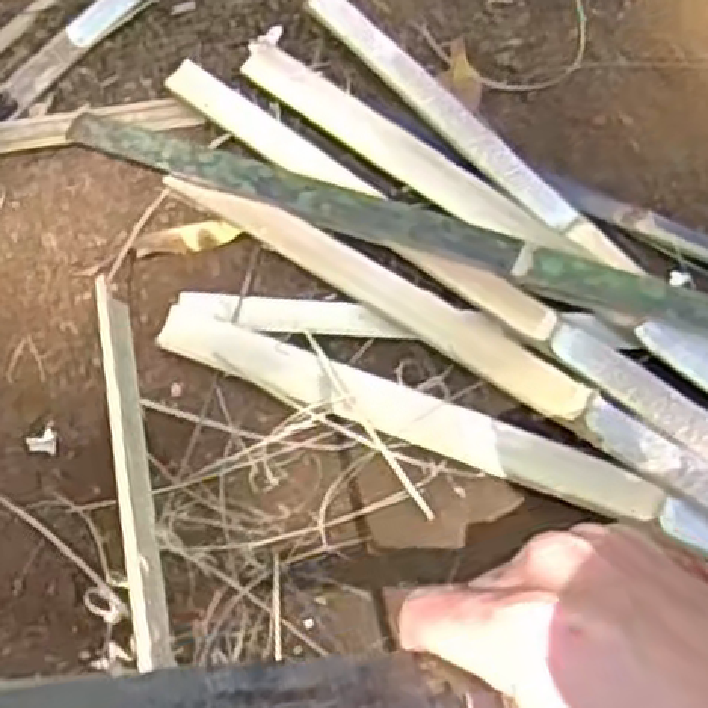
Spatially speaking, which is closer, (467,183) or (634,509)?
(634,509)

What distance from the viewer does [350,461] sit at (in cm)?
85.1

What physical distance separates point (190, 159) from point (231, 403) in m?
0.202

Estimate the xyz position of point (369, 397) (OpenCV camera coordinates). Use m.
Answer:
(0.010, 0.032, 0.858)

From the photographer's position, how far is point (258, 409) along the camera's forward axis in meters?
0.881

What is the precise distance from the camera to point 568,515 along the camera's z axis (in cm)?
82.7

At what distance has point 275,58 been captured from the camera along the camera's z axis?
0.963 metres

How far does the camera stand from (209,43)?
3.242ft

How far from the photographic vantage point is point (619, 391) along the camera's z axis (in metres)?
0.857

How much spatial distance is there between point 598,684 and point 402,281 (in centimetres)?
58.0

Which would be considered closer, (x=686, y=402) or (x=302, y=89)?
(x=686, y=402)

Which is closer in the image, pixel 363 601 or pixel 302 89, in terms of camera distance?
pixel 363 601

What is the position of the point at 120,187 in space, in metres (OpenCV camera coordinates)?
(-0.196, -0.139, 0.932)

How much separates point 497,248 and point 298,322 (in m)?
0.163

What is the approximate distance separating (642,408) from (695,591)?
0.499m

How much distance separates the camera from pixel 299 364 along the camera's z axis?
86.7cm

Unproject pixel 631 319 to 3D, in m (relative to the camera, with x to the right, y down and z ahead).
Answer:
(0.205, -0.027, 0.859)

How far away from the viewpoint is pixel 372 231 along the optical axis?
897mm

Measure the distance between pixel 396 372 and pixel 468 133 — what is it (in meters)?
0.211

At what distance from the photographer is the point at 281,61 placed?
3.158 feet

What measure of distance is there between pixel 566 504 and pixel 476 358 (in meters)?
0.126
